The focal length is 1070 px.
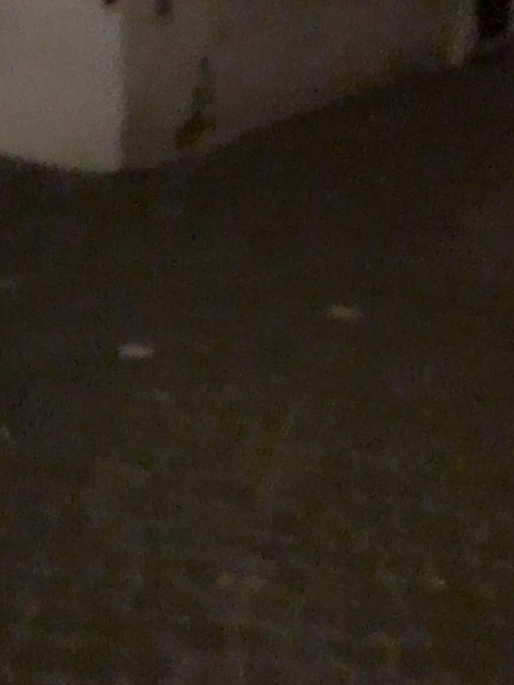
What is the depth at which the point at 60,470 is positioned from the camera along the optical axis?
2654 mm

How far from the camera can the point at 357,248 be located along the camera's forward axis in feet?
14.6

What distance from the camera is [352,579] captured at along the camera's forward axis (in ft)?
7.65

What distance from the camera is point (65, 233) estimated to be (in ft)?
14.1

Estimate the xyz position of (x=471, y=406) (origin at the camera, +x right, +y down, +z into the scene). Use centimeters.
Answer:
(64, 19, 318)

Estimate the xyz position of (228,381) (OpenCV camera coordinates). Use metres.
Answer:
(-0.08, 0.12, 3.18)

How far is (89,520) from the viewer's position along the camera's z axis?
8.10ft

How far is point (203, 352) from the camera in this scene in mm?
3361

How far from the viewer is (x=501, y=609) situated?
2.27m

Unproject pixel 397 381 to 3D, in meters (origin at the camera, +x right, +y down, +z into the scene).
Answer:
(0.43, 0.12, 3.29)

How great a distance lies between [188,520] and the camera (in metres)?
2.50

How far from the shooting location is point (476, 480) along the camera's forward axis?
277 cm
